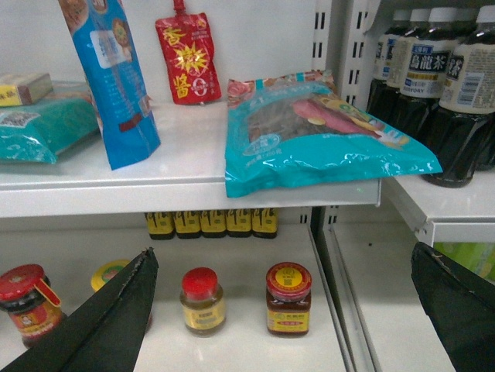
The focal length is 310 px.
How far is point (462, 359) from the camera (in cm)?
8.2
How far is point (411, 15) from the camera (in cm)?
50.0
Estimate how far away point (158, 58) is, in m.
0.575
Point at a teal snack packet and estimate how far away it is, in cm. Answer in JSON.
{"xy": [295, 136], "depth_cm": 32.3}
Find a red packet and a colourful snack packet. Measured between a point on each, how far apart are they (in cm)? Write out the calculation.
Red packet: at (184, 35), depth ≈ 54.8 cm
Colourful snack packet: at (97, 23), depth ≈ 29.5 cm
Offset across the image ≈ 12.2 cm
Depth offset = 54.8 - 29.5 = 25.3 cm
Straight-line distance = √(offset across the image² + depth offset²) = √(12.2² + 25.3²) = 28.1 cm
